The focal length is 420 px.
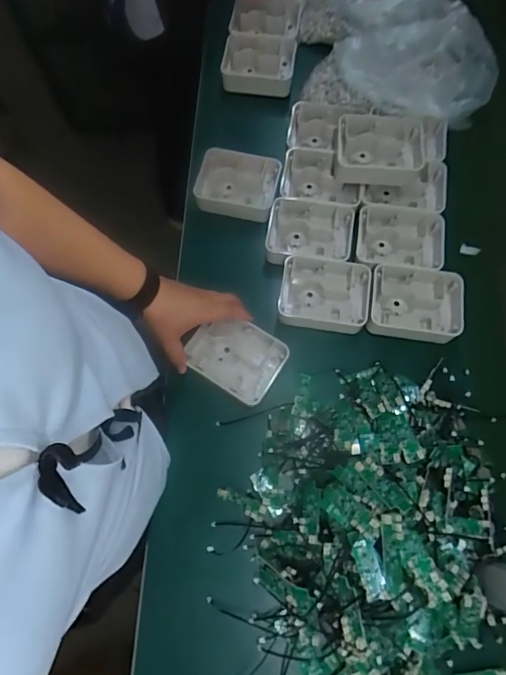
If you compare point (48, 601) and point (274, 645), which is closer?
point (48, 601)

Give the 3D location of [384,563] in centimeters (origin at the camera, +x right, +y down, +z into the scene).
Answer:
(13.7, 23.5, 44.1)

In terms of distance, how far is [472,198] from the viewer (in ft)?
2.157

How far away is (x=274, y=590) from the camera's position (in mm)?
508

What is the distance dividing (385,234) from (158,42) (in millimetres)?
775

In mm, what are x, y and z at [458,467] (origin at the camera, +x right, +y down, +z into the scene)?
(253, 161, 523)

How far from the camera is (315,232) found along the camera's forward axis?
651 millimetres

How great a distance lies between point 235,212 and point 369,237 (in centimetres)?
21.1

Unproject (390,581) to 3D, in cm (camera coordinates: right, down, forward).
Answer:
(14.4, 25.7, 44.5)

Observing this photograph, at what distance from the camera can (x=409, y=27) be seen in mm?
695

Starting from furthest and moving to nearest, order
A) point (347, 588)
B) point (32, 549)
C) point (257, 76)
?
1. point (257, 76)
2. point (347, 588)
3. point (32, 549)

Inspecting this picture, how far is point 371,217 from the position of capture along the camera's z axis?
0.640m

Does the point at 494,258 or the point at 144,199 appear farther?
the point at 144,199

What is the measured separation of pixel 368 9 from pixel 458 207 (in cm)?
35.6

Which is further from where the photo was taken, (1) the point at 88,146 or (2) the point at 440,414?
(1) the point at 88,146

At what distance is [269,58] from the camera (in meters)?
0.720

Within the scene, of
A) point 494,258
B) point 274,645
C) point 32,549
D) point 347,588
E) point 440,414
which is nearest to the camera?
point 32,549

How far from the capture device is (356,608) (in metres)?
0.439

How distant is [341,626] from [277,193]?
22.23 inches

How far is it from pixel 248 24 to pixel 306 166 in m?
0.308

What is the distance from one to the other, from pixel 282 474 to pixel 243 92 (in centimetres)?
64.1

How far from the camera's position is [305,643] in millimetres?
483

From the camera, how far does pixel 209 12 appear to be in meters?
0.852
